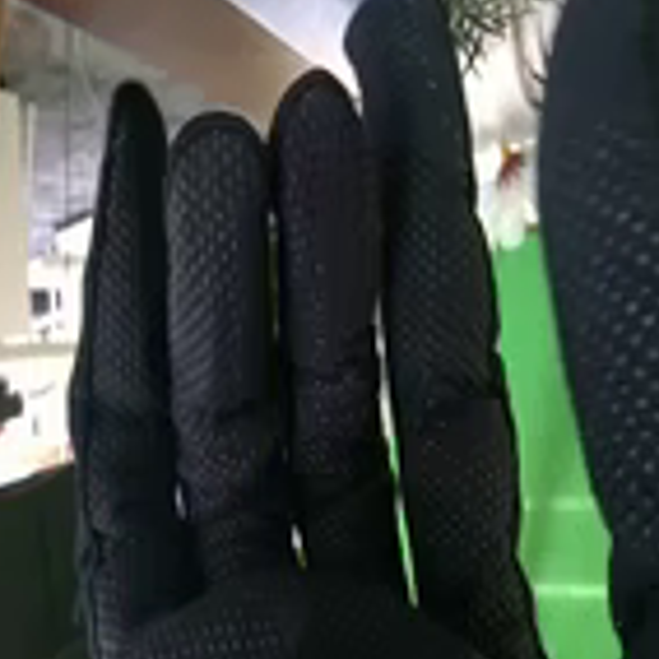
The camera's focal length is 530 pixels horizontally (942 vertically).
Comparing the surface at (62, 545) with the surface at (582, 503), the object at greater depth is the surface at (582, 503).
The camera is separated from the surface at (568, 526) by one hundred twenty-three centimetres.
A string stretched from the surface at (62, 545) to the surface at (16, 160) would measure one hundred fifty-one centimetres.
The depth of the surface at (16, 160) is one hundred ninety-nine centimetres.
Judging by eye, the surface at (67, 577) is eighty-one centimetres from the camera.
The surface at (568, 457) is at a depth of one hundred twenty-three centimetres.
